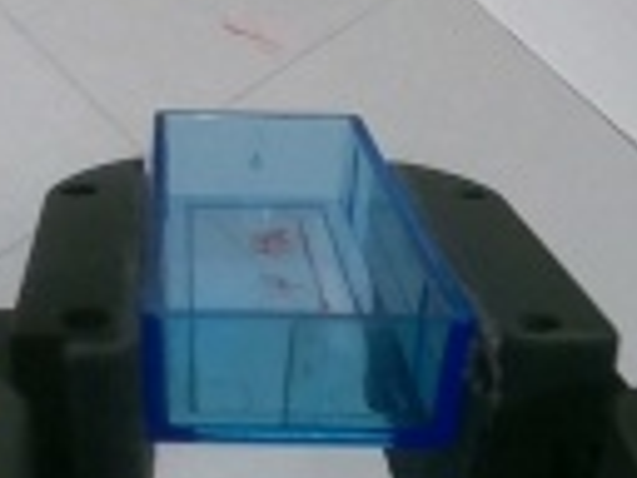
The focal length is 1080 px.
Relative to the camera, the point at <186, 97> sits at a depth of two hundred twenty-seven millimetres.
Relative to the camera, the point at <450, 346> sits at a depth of ninety millimetres.
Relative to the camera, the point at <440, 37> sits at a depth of two hundred fifty-nine millimetres.
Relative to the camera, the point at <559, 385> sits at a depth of eighty-seven millimetres.
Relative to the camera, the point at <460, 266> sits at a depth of ninety-eight millimetres.
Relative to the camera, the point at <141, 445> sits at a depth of eighty-five millimetres.
